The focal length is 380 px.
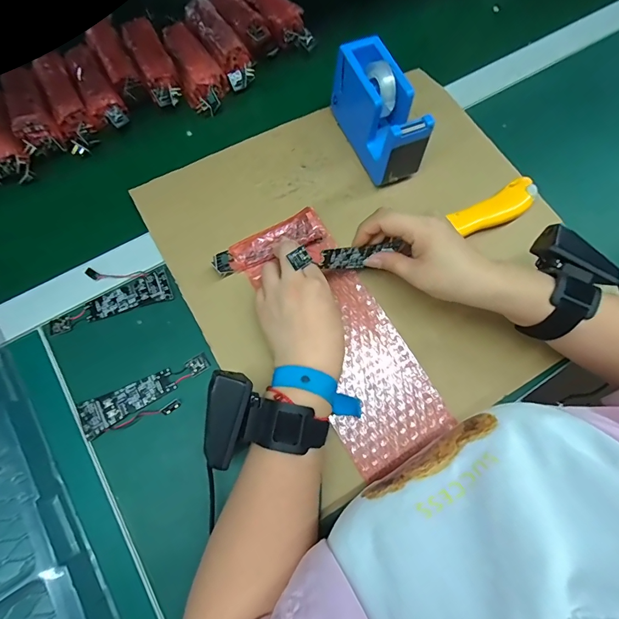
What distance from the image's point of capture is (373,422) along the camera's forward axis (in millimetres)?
337

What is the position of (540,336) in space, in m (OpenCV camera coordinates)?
(0.206, 0.024, 0.333)

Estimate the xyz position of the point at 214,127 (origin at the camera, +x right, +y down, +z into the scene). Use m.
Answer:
(-0.125, -0.240, 0.496)

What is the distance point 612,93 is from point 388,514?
82.1 cm

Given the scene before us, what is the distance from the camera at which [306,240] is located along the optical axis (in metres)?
0.376

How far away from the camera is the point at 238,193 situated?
0.411 metres

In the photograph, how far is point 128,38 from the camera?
460 millimetres

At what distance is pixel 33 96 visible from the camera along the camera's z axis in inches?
16.29

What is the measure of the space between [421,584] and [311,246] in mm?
296

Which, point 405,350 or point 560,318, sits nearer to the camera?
point 560,318

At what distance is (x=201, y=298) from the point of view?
1.223ft

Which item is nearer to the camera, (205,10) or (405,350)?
(405,350)

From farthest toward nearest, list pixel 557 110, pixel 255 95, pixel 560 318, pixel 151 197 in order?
pixel 557 110
pixel 255 95
pixel 151 197
pixel 560 318

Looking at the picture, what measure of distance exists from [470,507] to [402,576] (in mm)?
48

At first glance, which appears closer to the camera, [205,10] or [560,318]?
[560,318]

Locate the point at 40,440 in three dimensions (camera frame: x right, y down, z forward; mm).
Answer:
(-232, 113, 323)

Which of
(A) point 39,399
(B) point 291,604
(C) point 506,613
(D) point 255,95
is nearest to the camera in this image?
(C) point 506,613

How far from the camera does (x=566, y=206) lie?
78.1cm

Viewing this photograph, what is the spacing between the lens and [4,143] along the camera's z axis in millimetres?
400

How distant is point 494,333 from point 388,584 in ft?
0.836

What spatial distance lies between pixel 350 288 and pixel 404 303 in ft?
0.182

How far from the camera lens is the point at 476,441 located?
0.226 metres

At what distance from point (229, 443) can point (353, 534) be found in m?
0.114
